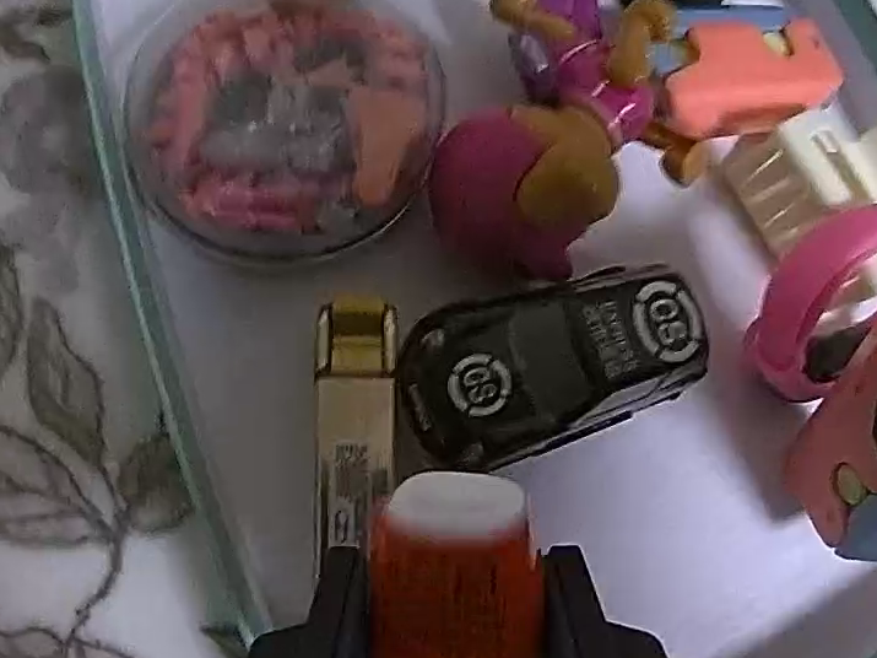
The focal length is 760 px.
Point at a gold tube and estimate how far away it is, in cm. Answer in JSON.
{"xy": [352, 419], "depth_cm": 14.5}
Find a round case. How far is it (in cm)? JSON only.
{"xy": [285, 124], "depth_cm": 15.1}
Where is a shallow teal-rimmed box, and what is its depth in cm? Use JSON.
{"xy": [131, 222], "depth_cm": 14.5}
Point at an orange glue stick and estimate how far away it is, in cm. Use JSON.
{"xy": [454, 615], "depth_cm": 10.7}
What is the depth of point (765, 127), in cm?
19.5
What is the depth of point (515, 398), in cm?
14.4
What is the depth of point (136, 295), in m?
0.135
